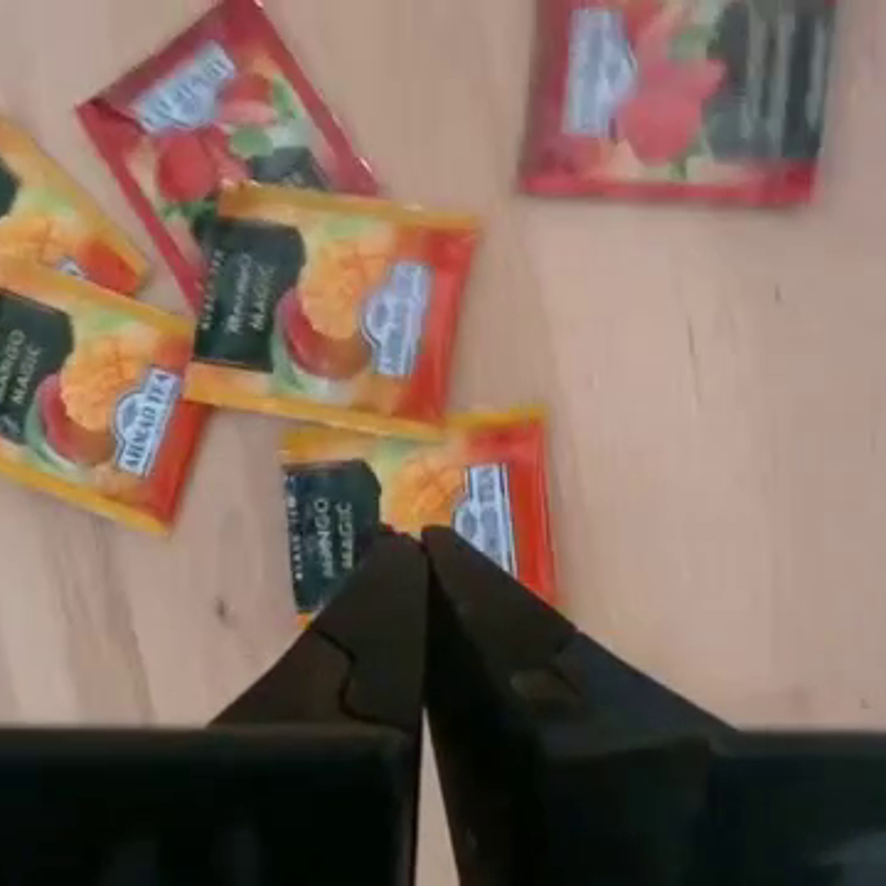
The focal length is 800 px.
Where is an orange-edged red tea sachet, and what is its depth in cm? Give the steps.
Pixel: (212, 119)
Edge pixels: (133, 205), (311, 87)
Size in the image = √((311 - 133)² + (205 - 87)²) = 214 px
Physical size ≈ 6.4 cm
Depth = focal length · physical size / size in the image = 800 · 6.4 / 214 = 23.9 cm
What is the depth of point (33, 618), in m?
0.257
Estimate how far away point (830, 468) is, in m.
0.211
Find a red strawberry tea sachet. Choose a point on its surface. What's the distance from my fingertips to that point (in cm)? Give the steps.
Where the fingertips would meet: pixel (424, 575), depth ≈ 10.9 cm
Red strawberry tea sachet: pixel (678, 82), depth ≈ 21.1 cm
Forward = object depth - fingertip depth = 21.1 - 10.9 = 10.2 cm
Right of the fingertips ≈ 7.7 cm
Down from the fingertips ≈ -11.3 cm
Distance = √(forward² + right² + down²) = √(10.2² + 7.7² + (-11.3)²) = 17.1 cm
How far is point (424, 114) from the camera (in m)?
0.228
